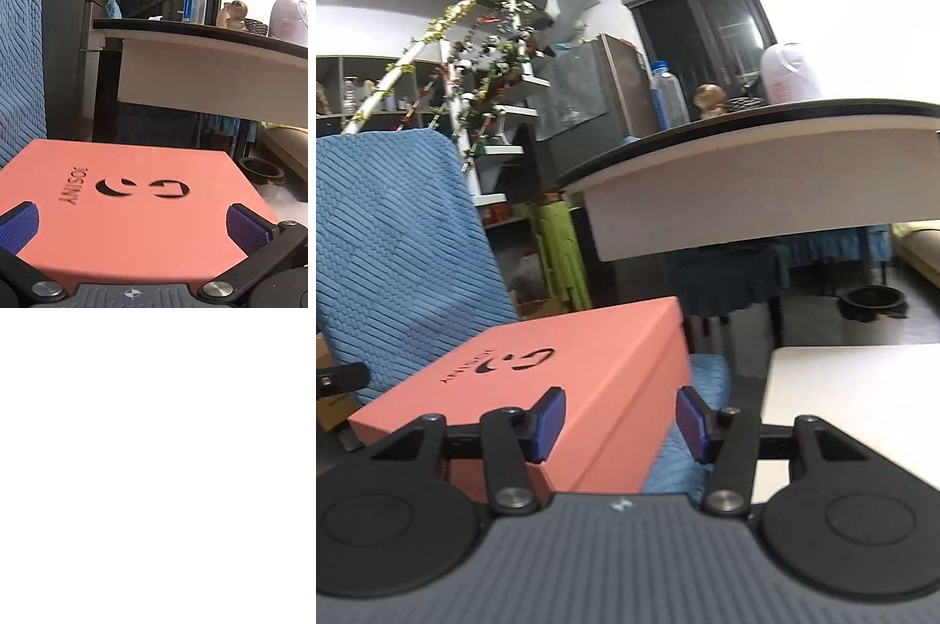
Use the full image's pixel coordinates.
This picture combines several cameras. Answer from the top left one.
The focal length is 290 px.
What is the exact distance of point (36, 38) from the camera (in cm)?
45.5

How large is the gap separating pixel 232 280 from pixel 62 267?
0.551ft

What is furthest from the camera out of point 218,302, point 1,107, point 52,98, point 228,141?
point 228,141

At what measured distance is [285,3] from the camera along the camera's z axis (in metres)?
0.64

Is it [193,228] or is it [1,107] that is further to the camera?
[1,107]

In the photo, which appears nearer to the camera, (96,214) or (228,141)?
(96,214)

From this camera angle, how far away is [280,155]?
6.169ft

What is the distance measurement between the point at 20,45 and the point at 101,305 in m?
0.45

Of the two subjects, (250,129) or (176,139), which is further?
(250,129)

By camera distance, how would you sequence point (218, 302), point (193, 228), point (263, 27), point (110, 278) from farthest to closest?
point (263, 27) → point (193, 228) → point (110, 278) → point (218, 302)

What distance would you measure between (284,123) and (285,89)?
0.09 meters

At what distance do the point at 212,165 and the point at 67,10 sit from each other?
1.64 meters

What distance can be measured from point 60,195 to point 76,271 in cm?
11.9

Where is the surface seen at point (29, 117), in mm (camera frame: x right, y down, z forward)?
(-212, -61, 462)

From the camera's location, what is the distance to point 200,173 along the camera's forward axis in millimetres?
399

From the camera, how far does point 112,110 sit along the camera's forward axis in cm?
68.4

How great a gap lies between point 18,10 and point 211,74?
425mm

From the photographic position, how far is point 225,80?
2.078 ft

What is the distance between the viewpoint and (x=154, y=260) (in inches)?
8.79

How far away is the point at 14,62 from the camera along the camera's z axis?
1.285ft

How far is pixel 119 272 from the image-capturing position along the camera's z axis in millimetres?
205

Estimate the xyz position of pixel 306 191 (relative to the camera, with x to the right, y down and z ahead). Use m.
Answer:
(0.908, 0.235, 1.554)

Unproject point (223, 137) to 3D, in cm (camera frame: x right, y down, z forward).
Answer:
(50.5, -11.2, 209.0)
